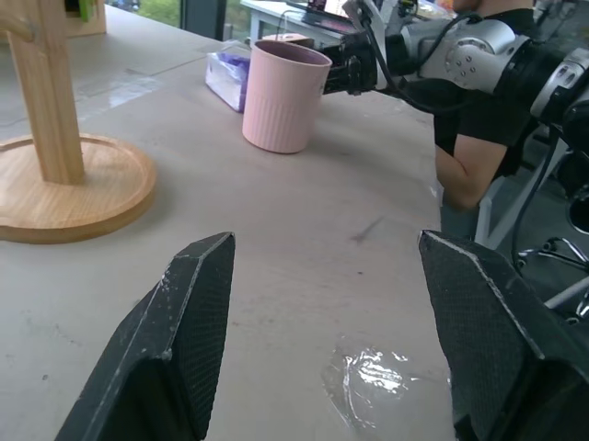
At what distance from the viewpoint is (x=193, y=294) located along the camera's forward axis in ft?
0.23

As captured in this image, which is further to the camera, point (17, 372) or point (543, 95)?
point (543, 95)

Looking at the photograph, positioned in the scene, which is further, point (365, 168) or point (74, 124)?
point (365, 168)

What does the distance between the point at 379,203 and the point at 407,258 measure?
0.08 meters

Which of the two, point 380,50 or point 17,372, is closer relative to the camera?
point 17,372

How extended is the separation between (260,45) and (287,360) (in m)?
0.30

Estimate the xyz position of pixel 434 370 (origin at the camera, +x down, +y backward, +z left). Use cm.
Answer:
(8.7, -20.9, -8.1)

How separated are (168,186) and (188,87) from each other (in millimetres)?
235

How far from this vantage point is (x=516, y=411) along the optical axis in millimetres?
62

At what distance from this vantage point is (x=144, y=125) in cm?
36.7

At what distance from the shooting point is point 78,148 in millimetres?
249

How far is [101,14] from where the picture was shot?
55.4cm

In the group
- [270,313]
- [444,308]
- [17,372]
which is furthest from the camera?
[270,313]

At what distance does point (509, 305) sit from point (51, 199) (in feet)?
0.87

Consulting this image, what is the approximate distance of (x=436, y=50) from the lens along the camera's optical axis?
37.4 centimetres

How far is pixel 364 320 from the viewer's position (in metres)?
0.23

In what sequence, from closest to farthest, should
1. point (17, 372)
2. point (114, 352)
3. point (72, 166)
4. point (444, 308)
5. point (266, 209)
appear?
point (114, 352) < point (444, 308) < point (17, 372) < point (72, 166) < point (266, 209)

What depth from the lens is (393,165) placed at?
0.42 meters

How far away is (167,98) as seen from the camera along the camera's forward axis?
1.416 feet

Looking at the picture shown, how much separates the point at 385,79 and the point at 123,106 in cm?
29.1

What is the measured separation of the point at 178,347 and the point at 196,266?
18 mm

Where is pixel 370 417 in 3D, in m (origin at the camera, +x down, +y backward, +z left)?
(0.098, -0.180, -0.038)

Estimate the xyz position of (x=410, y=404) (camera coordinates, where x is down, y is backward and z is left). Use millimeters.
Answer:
(97, -191, -61)
